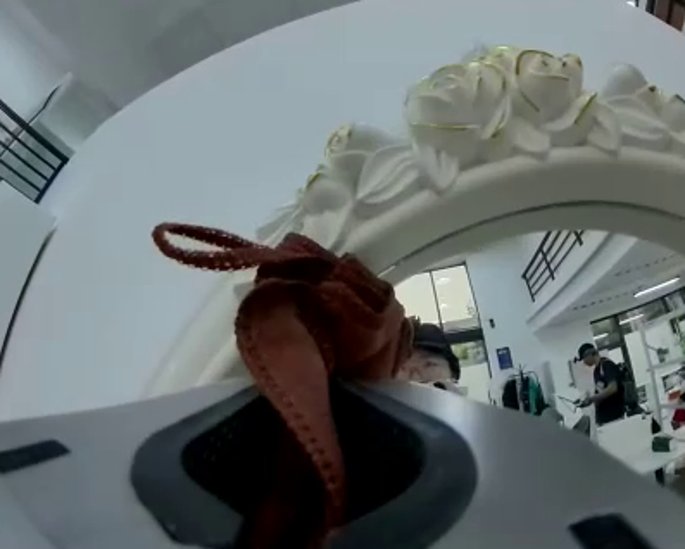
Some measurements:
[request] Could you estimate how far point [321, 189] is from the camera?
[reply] 11.6 cm
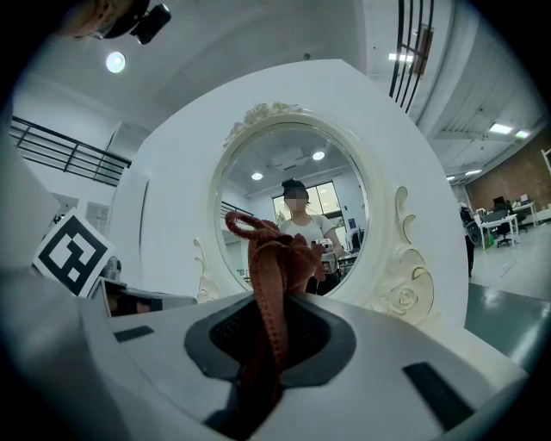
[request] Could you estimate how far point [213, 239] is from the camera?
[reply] 35.9 cm
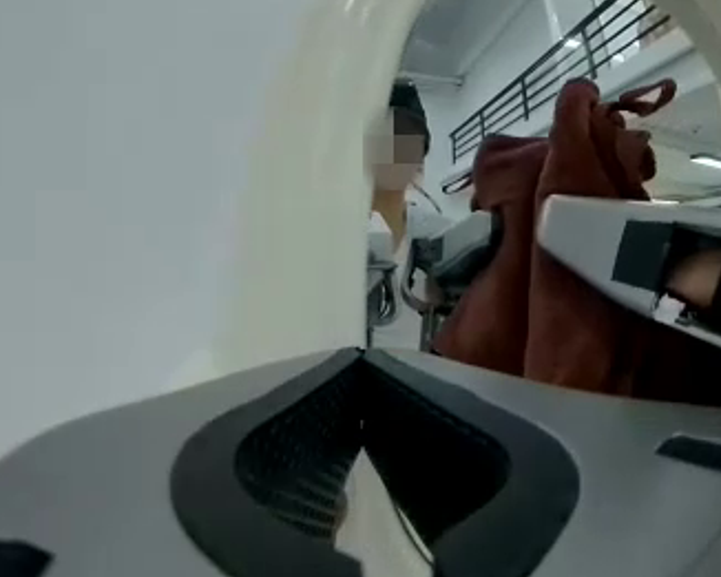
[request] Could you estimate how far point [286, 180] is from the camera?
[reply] 12.2 cm
